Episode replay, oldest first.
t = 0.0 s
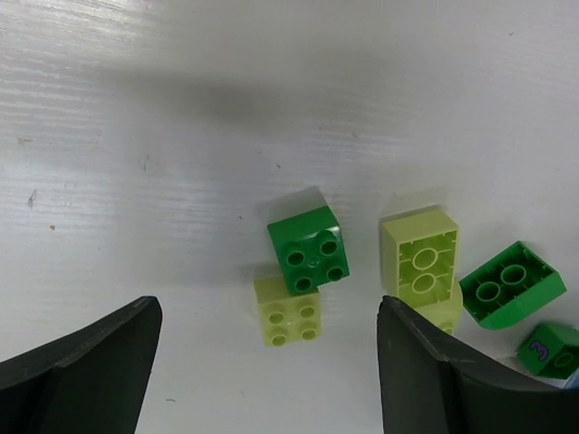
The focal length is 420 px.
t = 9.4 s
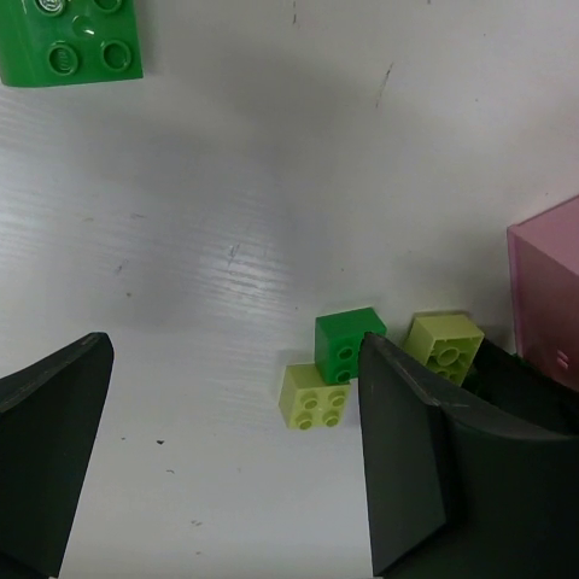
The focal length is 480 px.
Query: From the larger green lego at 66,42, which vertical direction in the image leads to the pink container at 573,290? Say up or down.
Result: Down.
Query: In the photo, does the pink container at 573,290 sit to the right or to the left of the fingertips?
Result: Right.
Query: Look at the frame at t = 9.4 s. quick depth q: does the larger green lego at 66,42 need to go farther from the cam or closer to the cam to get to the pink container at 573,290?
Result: Farther.
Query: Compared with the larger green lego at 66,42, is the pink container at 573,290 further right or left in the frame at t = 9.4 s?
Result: Right.
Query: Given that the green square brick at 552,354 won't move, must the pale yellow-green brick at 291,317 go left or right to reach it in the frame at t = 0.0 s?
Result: Right.
